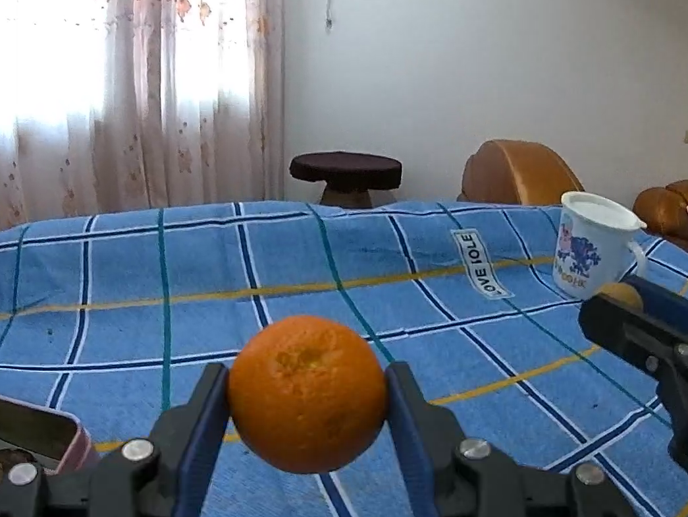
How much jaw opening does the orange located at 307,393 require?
around 4.4 centimetres

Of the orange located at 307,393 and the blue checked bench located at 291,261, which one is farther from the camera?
the blue checked bench

